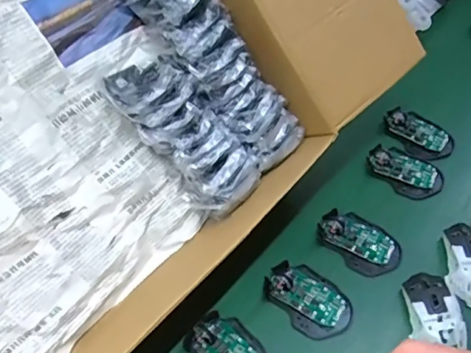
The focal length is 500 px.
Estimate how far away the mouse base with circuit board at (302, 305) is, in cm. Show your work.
Edges: (273, 266), (340, 333)
Actual span ~ 12.1 cm
Span in the image = sqrt((340 - 273)**2 + (333 - 266)**2) = 95 px
Depth = focal length * actual span / span in the image = 500 * 12.1 / 95 = 63.7 cm
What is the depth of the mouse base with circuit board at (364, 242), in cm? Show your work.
Edges: (320, 220), (397, 267)
Actual span ~ 12.3 cm
Span in the image = sqrt((397 - 320)**2 + (267 - 220)**2) = 90 px
Depth = focal length * actual span / span in the image = 500 * 12.3 / 90 = 68.3 cm
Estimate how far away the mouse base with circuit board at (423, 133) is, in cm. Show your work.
Edges: (384, 115), (451, 153)
Actual span ~ 12.2 cm
Span in the image = sqrt((451 - 384)**2 + (153 - 115)**2) = 77 px
Depth = focal length * actual span / span in the image = 500 * 12.2 / 77 = 79.2 cm
